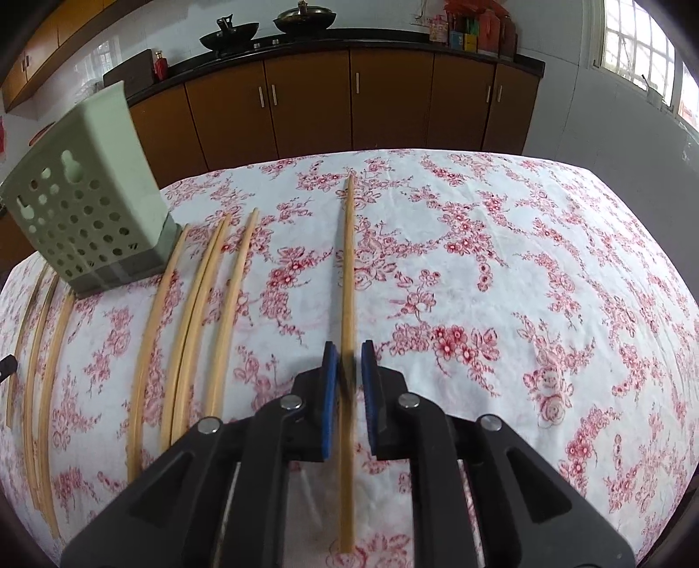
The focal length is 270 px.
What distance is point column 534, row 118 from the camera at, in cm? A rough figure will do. 113
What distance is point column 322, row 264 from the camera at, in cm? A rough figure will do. 17
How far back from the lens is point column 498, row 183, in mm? 244
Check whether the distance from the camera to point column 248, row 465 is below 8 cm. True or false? true
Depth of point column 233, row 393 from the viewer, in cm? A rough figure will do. 12
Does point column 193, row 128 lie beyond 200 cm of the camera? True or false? false
